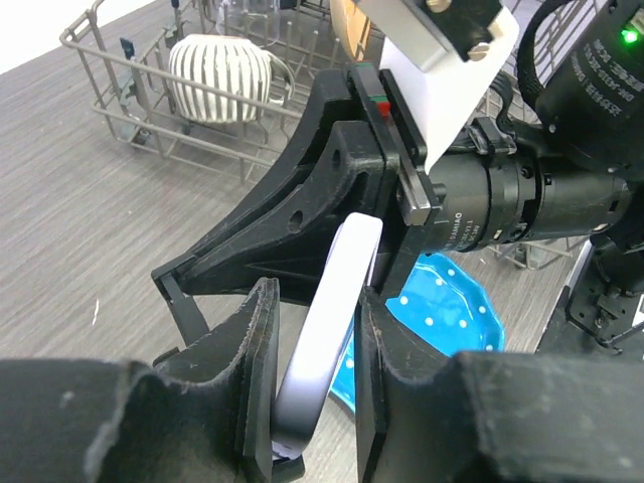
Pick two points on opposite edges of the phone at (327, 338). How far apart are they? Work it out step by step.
True size ~ 1.3 cm
Edges: (302, 329), (346, 345)
Size in pixels = sqrt((346 - 302)**2 + (345 - 329)**2) = 47 px
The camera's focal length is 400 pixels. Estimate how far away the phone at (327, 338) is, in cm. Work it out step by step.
Distance = focal length * true size / size in pixels = 400 * 1.3 / 47 = 11.1 cm
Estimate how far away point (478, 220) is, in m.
0.168
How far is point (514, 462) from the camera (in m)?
0.034
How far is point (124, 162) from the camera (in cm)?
45.3
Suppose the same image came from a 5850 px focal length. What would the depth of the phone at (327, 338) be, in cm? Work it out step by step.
Distance = focal length * true size / size in pixels = 5850 * 1.3 / 47 = 161.8 cm
